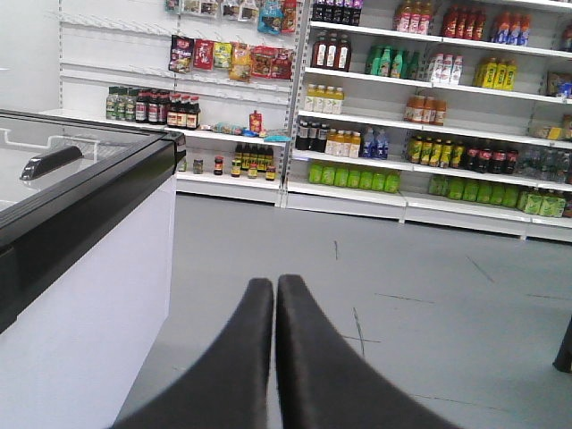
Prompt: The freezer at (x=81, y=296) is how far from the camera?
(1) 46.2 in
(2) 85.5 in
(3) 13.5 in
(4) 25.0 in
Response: (4) 25.0 in

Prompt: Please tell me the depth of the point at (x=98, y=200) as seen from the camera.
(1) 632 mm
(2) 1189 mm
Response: (1) 632 mm

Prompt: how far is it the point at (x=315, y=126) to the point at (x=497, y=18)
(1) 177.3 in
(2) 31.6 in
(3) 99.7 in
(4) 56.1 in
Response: (4) 56.1 in

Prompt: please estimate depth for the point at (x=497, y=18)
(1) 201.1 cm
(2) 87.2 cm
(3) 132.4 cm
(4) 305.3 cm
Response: (4) 305.3 cm

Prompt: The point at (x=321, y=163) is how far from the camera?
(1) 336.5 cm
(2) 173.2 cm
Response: (1) 336.5 cm

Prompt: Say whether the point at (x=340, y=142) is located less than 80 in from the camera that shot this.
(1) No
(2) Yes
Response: (1) No

